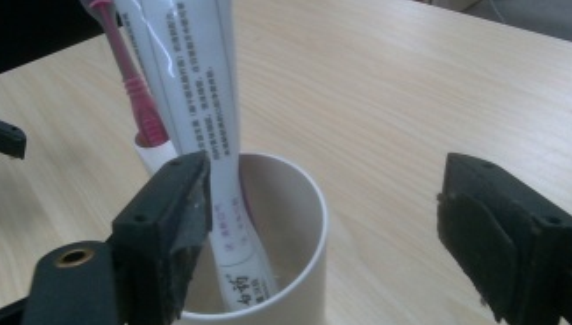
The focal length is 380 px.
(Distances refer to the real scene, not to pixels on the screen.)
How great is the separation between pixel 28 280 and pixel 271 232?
17.2 centimetres

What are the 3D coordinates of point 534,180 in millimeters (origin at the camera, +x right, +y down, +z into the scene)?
(177, 12, 268)

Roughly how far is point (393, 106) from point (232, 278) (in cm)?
24.4

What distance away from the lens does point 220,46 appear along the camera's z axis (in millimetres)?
126

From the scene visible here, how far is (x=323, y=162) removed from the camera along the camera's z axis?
11.78 inches

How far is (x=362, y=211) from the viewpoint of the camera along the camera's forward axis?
26.2 cm

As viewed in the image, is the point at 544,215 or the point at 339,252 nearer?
the point at 544,215

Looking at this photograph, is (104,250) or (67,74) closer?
(104,250)

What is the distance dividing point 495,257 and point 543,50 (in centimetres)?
41.0

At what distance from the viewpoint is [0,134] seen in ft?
0.87

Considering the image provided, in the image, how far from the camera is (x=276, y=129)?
13.12 inches

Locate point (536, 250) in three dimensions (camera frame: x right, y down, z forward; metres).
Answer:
(0.043, 0.015, 0.065)

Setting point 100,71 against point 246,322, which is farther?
point 100,71

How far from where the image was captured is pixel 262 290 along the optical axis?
159 mm

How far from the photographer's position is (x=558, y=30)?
162.4 cm

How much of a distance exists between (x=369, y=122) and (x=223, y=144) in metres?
0.22

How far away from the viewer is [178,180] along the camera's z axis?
0.08 m

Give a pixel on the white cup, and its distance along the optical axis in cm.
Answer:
(288, 290), 12.4 cm
